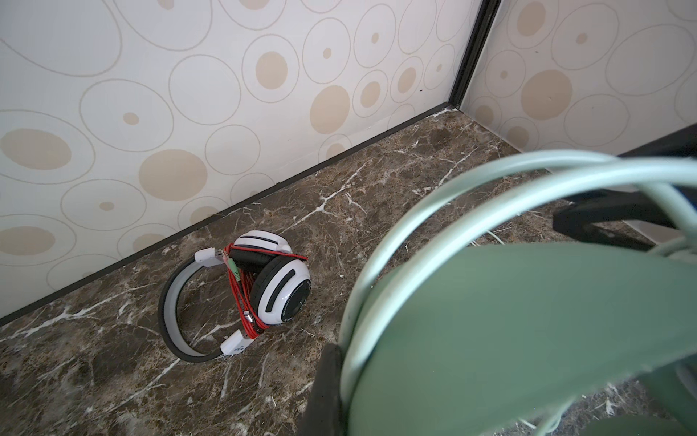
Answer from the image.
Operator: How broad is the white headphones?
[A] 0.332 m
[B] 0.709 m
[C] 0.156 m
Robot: [C] 0.156 m
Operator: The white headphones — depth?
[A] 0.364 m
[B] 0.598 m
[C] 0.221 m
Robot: [A] 0.364 m
